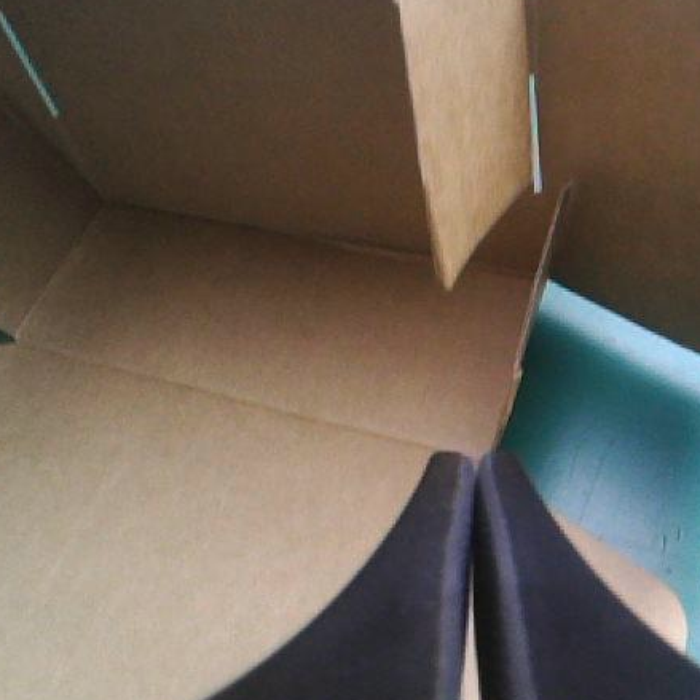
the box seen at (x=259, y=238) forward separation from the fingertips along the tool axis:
12 in
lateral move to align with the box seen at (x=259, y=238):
left 5 in
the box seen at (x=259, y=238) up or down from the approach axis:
down
